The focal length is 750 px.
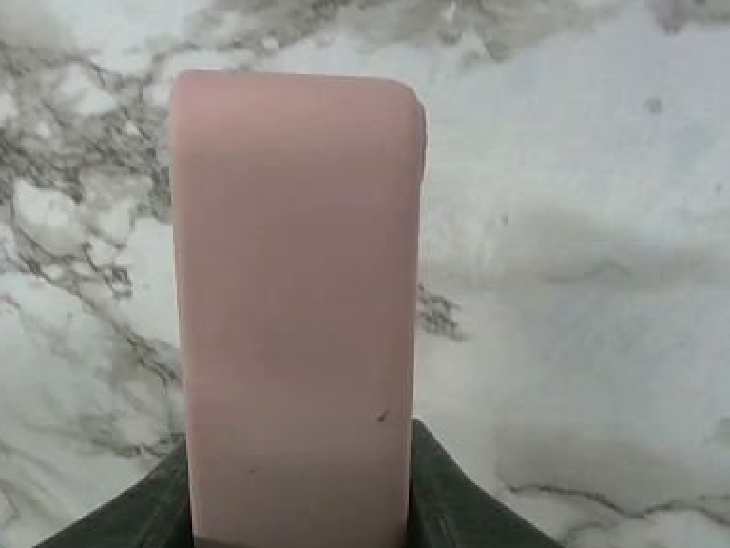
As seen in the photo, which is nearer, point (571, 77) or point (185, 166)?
point (185, 166)

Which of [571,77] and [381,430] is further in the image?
[571,77]

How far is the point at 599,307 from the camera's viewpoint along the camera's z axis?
0.687 ft

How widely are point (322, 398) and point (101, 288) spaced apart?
208 mm

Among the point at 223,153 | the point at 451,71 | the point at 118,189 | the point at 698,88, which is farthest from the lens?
the point at 118,189

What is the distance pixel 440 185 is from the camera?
228 millimetres

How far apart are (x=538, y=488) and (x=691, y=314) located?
64mm

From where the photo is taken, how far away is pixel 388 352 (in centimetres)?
8.6

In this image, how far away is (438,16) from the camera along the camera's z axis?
23.0 cm

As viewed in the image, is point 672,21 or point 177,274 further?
point 672,21

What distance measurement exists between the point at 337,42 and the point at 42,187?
12.8 centimetres

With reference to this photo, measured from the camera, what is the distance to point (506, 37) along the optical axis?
22.2 centimetres

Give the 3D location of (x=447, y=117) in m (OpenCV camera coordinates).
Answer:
(0.025, -0.046, 0.228)

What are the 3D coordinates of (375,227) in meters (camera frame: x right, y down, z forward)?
(0.001, -0.005, 0.083)

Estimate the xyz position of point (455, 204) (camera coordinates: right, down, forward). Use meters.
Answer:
(0.027, -0.020, 0.226)

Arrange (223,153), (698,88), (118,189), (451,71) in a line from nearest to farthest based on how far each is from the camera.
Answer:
(223,153) < (698,88) < (451,71) < (118,189)

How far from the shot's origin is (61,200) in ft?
0.921

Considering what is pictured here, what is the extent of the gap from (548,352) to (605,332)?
17mm

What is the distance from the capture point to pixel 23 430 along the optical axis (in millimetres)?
284

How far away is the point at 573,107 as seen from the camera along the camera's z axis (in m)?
0.215

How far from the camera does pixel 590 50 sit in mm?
214

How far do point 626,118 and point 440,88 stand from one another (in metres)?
0.054

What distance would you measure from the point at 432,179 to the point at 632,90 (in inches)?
2.36
